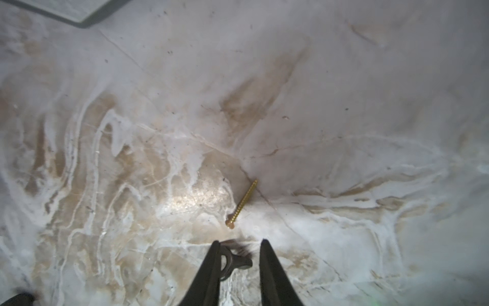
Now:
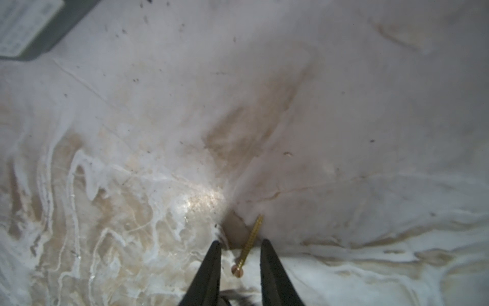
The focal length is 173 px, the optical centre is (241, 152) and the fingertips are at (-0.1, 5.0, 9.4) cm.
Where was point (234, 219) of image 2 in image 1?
[240, 173]
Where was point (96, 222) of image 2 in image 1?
[115, 177]
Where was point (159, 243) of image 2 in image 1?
[172, 197]
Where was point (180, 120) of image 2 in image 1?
[203, 87]
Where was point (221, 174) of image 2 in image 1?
[232, 133]
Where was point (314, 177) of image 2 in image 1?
[304, 137]
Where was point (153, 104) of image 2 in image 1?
[182, 73]
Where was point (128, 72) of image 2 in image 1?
[164, 45]
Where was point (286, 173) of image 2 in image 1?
[283, 133]
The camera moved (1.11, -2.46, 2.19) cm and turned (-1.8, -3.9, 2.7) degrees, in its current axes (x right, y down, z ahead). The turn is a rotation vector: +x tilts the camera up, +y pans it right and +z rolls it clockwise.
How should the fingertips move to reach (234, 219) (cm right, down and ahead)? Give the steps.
In image 1: (240, 173)
Lens distortion: small
Corrected for the turn = (240, 173) rotated by (1.8, 3.9, -2.7) degrees = (253, 167)
Disparity in y = 167 - 219 = -52 px
Pixels from centre = 167 - 152 = 15 px
Depth = (focal length * move down - pixels from centre * move ahead) / disparity = (173 * (-2.46) - 15 * 2.19) / (-52) = (-425.58 - 32.85) / (-52) = -458.43 / (-52) = 8.8 cm
Right of the camera ~ -0.4 cm
Down from the camera ~ 3.2 cm
From the fingertips = (right, down, depth) - fingertips = (-0.4, 3.2, 8.8) - (-0.1, 5.0, 9.4) = (-0.3, -1.8, -0.6) cm
Between the fingers? no
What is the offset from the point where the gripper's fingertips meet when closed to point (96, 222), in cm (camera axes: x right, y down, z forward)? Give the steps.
In image 1: (115, 177)
Lens distortion: small
Corrected for the turn = (115, 177) rotated by (1.8, 3.9, -2.7) degrees = (134, 176)
Disparity in y = 176 - 222 = -46 px
Pixels from centre = 176 - 152 = 24 px
Depth = (focal length * move down - pixels from centre * move ahead) / disparity = (173 * (-2.46) - 24 * 2.19) / (-46) = (-425.58 - 52.56) / (-46) = -478.14 / (-46) = 10.4 cm
Right of the camera ~ -8.8 cm
Down from the camera ~ 4.0 cm
From the fingertips = (right, down, depth) - fingertips = (-8.8, 4.0, 10.4) - (-0.1, 5.0, 9.4) = (-8.7, -1.0, 1.0) cm
Between the fingers? no
